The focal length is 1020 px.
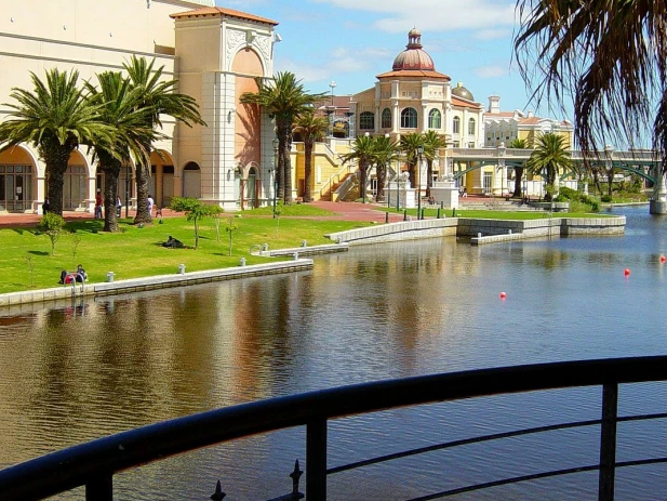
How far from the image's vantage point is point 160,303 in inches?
1269

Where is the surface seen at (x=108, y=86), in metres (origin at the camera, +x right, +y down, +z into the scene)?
(-9.56, -6.99, 43.51)

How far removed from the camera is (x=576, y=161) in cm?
473

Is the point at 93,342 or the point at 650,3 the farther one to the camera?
the point at 93,342

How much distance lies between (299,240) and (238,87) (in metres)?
12.9

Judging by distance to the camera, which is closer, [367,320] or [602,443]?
[602,443]

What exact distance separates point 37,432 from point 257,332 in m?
10.7

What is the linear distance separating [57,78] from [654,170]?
39.3m

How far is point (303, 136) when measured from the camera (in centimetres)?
7133

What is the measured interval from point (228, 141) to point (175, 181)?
402 cm

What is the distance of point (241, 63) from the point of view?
59.3 m

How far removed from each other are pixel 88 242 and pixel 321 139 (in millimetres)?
34105

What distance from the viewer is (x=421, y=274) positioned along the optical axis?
43.1 metres

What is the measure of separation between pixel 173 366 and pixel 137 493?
8779 mm

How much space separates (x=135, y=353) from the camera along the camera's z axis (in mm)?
24533

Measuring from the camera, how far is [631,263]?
47.8m

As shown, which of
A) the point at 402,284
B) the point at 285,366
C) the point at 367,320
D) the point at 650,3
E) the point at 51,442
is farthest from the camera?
the point at 402,284

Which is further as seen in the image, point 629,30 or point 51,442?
point 51,442

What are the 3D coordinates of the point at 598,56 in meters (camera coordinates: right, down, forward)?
(1.01, -0.74, 3.87)

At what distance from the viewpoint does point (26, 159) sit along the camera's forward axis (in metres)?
50.5

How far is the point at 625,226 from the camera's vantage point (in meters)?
72.1

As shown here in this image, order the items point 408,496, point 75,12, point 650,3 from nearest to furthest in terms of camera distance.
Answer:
point 650,3 → point 408,496 → point 75,12

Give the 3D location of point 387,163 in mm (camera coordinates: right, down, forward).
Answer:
(4062, -6498, 76460)
